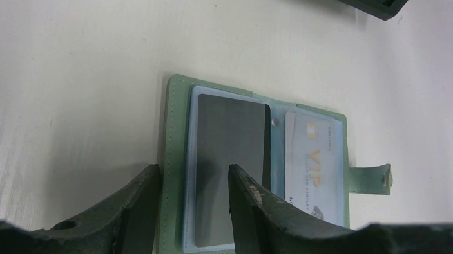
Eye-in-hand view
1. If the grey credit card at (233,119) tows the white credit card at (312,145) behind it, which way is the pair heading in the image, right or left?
left
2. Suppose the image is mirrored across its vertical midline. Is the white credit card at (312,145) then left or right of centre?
left
